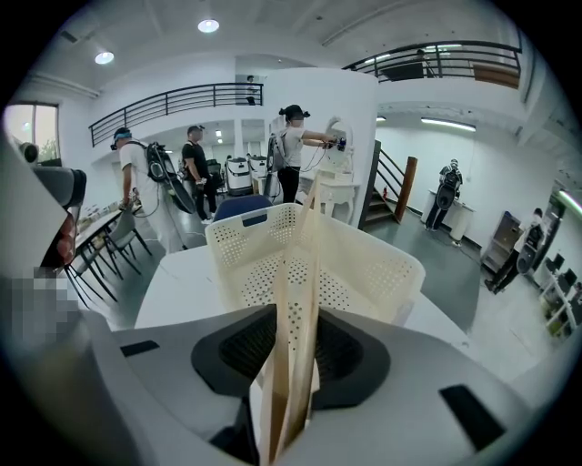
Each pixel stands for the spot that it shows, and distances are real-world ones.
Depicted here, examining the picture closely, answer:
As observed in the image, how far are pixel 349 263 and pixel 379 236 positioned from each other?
7.024ft

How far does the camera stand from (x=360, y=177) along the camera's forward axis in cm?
146.4

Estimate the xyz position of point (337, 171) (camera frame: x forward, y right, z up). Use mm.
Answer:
(1622, 600, 821)

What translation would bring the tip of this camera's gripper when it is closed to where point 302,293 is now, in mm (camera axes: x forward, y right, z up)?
(214, 35, -89)

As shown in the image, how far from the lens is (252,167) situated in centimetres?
342.3

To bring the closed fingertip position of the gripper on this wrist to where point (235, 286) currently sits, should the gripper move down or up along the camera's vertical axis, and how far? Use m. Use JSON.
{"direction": "down", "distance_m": 0.076}

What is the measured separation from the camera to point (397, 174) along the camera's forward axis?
2.898 m

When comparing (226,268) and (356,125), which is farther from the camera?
(356,125)

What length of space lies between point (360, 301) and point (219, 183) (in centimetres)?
420.8

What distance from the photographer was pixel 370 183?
4.978 ft

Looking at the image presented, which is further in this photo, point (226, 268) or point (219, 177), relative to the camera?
point (219, 177)

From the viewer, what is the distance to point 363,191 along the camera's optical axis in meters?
1.539

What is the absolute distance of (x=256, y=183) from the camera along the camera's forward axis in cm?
356.6

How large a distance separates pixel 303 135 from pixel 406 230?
2462 mm

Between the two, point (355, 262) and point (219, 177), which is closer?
point (355, 262)

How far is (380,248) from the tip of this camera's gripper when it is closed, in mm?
222

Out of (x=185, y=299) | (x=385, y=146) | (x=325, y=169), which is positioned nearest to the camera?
(x=185, y=299)

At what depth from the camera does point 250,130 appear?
3.664 meters

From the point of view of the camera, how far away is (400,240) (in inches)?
75.17

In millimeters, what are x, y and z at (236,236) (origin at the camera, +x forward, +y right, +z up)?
(336, -138, -2)

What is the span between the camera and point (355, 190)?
1.534m

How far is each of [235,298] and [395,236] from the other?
257.4 cm

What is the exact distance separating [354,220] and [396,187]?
101.16 inches

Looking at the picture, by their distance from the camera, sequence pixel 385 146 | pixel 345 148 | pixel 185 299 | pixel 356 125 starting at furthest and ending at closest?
1. pixel 385 146
2. pixel 345 148
3. pixel 356 125
4. pixel 185 299

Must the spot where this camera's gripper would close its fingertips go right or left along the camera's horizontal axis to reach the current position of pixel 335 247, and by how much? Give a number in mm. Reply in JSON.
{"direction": "right", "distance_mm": 117}

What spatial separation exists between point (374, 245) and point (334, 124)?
1.977 m

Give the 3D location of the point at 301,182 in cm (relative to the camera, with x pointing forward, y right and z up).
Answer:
(190.2, 14.9, 76.3)
